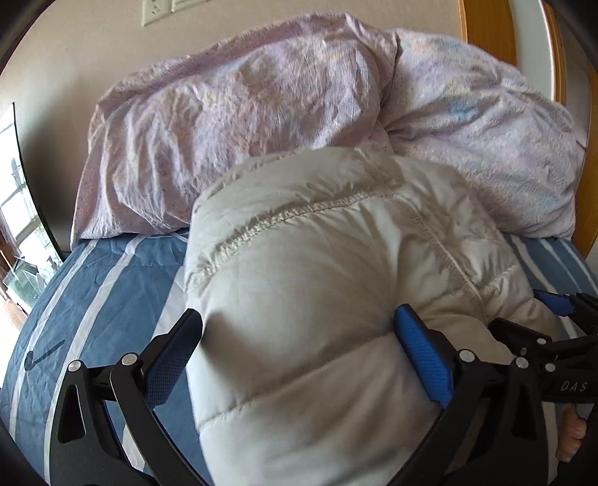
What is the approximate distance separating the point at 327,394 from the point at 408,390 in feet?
0.113

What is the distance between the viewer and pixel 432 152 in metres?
0.274

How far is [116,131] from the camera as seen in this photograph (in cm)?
27.1

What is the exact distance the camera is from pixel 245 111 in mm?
245

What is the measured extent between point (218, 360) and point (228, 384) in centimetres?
1.3

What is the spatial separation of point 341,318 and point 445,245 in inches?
3.80

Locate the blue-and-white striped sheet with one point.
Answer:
(92, 299)

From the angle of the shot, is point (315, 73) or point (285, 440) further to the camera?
point (315, 73)

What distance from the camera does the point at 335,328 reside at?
94 mm

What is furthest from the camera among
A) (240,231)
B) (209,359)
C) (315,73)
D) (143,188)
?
(143,188)

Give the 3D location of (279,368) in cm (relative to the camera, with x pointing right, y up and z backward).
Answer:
(-0.8, -5.1, -8.5)

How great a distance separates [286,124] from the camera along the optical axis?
249 millimetres

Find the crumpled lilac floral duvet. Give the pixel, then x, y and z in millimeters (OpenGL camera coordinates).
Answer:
[242,130], at (-67, 135, -248)

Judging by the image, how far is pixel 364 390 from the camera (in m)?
0.077

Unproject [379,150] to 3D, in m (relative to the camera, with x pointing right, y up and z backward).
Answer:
(0.104, 0.118, -0.267)

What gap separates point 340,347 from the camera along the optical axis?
90 mm

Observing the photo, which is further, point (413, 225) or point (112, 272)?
point (112, 272)

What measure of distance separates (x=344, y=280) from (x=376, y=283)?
0.019 meters

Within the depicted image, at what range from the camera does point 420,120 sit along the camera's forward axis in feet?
0.905
